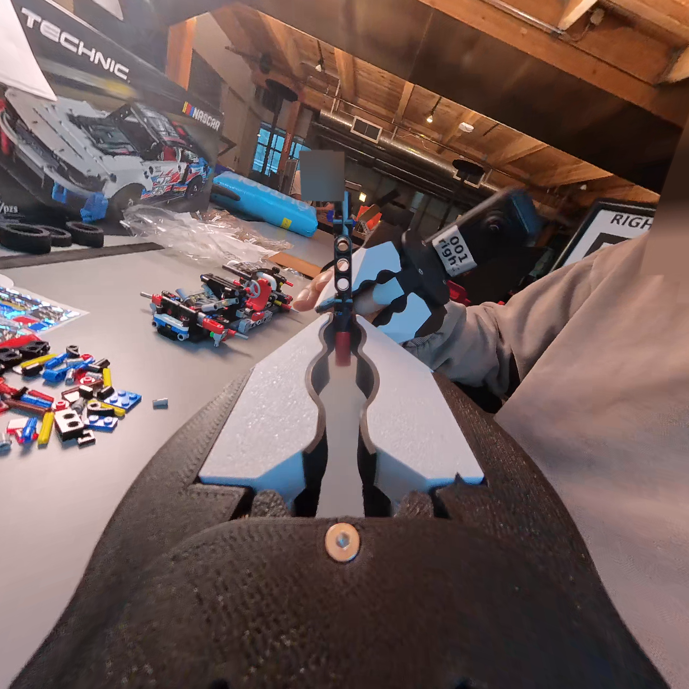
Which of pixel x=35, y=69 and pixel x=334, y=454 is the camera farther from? Pixel x=35, y=69
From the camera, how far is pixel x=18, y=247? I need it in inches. 13.5 inches
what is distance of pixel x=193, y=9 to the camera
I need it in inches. 18.6 inches
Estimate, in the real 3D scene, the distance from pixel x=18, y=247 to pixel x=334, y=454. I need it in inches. 17.4 inches
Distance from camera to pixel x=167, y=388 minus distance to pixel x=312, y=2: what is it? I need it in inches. -115.8 inches
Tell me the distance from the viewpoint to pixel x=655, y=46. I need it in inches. 112.0 inches
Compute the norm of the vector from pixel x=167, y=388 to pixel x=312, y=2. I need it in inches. 189.3 inches
